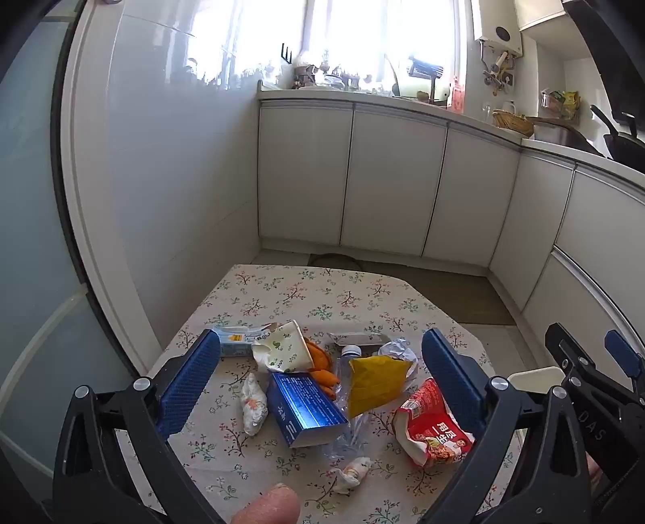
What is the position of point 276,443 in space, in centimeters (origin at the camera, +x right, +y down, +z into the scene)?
(-6.0, 23.6, 25.9)

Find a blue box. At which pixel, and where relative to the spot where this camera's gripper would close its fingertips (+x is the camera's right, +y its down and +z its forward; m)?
(304, 407), offset (-0.020, 0.132, 0.123)

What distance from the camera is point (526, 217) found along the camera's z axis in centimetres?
79.4

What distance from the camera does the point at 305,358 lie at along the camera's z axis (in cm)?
32.0

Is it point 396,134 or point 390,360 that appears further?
point 396,134

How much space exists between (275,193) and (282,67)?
2.391 feet

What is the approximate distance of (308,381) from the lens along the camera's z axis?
30.9 centimetres

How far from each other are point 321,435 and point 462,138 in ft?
3.665

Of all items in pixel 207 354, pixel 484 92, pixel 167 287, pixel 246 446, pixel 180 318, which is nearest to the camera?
pixel 207 354

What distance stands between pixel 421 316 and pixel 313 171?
0.758 m

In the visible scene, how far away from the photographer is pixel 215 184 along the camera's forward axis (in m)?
0.717

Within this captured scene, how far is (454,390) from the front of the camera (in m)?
0.075

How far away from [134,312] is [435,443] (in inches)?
18.50

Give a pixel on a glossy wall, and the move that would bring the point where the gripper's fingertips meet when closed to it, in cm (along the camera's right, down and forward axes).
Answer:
(161,181), offset (-37.4, -22.6, 34.0)

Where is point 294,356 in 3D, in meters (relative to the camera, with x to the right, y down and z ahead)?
(-0.039, 0.128, 0.325)

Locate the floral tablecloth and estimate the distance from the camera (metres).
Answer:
[282,290], 0.541 metres

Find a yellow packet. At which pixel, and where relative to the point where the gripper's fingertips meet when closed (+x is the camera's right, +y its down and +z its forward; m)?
(375, 383), offset (0.064, 0.108, 0.138)

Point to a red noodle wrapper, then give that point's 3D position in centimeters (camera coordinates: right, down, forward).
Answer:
(431,427), at (14.2, 21.3, 24.8)

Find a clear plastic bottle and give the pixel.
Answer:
(351, 355)

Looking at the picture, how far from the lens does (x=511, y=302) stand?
908 mm

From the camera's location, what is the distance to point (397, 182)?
984mm

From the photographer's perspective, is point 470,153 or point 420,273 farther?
point 420,273

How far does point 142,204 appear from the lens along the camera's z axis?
42.1cm
